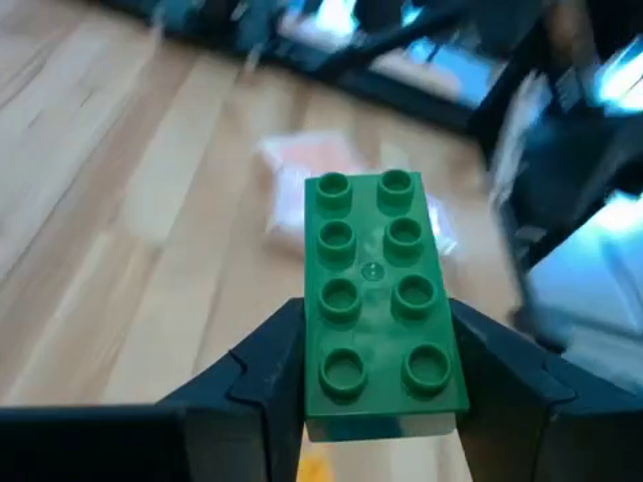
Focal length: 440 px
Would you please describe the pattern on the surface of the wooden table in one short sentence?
The table has long wooden strips in lighter and darker shades of tan.
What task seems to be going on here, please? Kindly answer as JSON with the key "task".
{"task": "holding a green toy brick in the gripper above a table, perhaps to move or place it"}
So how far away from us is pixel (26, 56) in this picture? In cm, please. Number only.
40.1
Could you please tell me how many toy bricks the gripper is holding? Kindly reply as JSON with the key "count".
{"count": 1}
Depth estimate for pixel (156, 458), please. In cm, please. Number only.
3.6
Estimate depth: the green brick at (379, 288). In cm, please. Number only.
9.6
